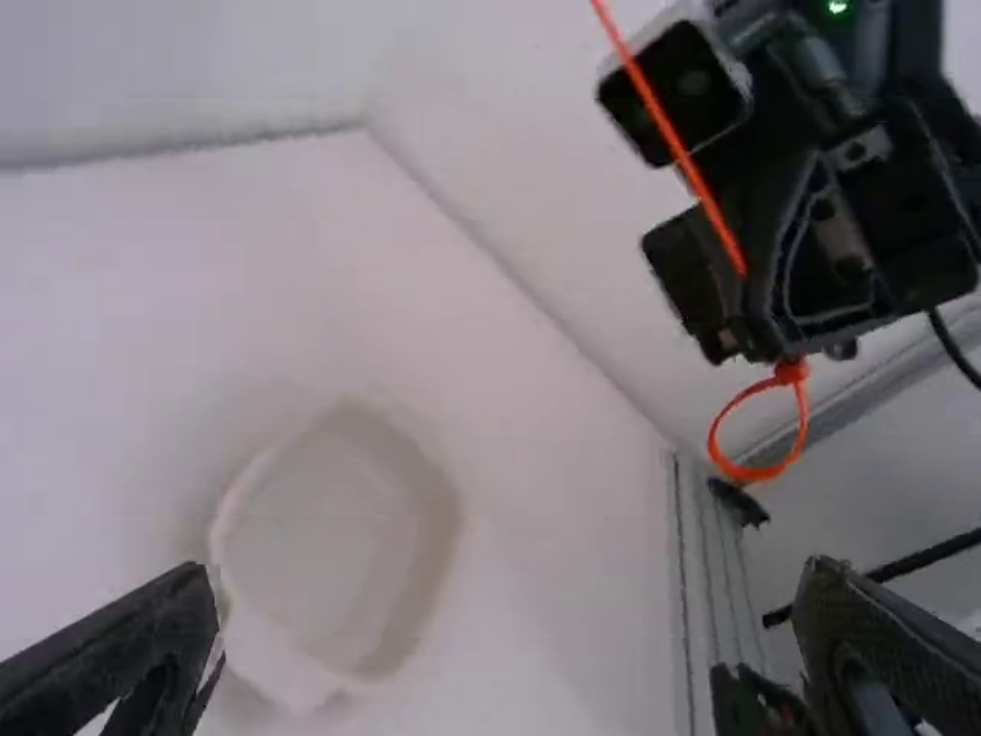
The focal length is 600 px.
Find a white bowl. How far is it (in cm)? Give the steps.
Position in the image: (339, 552)
Edge pixels: (233, 485), (424, 632)
Apparent span = √((424 - 233)² + (632 - 485)²) = 241 px
Real span ≈ 14.2 cm
Distance = focal length × real span / apparent span = 600 × 14.2 / 241 = 35.4 cm
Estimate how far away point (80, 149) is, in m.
0.45
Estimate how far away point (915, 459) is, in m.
0.90
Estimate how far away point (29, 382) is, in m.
0.32
